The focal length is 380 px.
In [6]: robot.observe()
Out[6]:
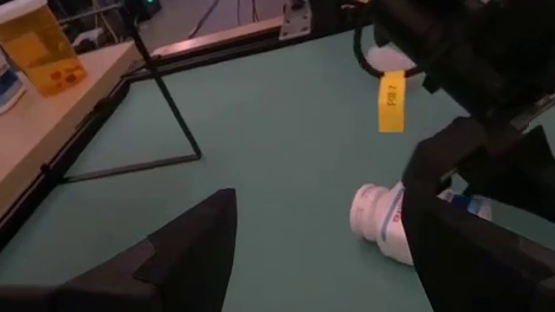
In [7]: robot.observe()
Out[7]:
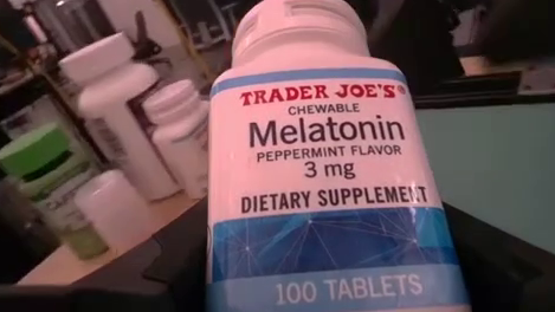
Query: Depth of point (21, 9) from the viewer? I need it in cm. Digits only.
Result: 245.9
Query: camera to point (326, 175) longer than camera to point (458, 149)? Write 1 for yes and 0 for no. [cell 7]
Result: 0
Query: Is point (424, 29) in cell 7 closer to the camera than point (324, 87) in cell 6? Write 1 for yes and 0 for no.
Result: 1
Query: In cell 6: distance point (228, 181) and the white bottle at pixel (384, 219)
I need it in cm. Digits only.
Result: 18.6
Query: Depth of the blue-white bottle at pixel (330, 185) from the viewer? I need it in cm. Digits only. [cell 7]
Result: 7.1
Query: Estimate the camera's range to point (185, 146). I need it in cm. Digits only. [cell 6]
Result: 46.5
